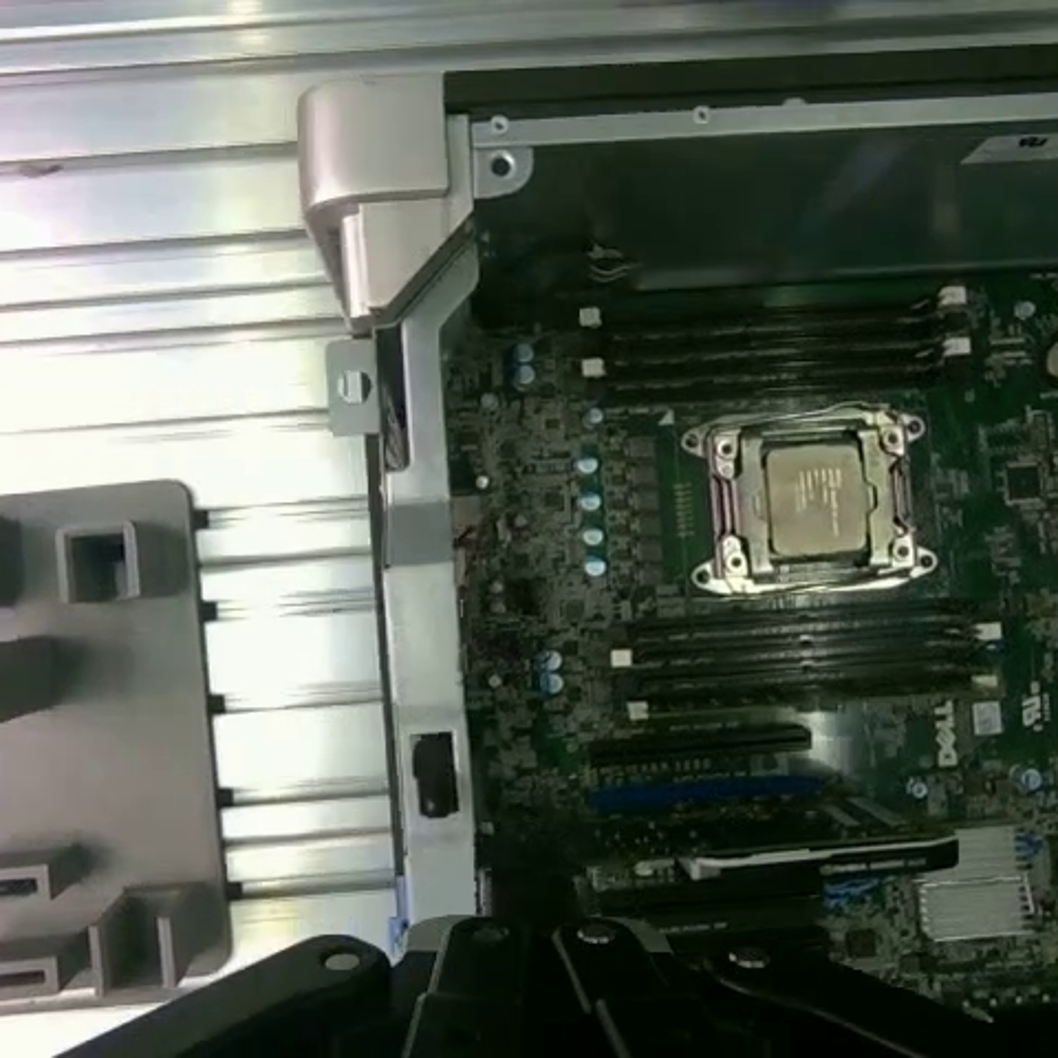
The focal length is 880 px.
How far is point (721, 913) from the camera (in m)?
0.352
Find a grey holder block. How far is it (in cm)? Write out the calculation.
Pixel: (25, 968)
Endpoints: (24, 937), (29, 996)
Span in pixels = sqrt((29 - 24)^2 + (996 - 937)^2) = 59 px
Physical span: about 2.4 cm
Depth = focal length * physical span / span in pixels = 880 * 2.4 / 59 = 35.8 cm
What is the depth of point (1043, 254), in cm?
34.8
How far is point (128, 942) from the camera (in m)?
0.337
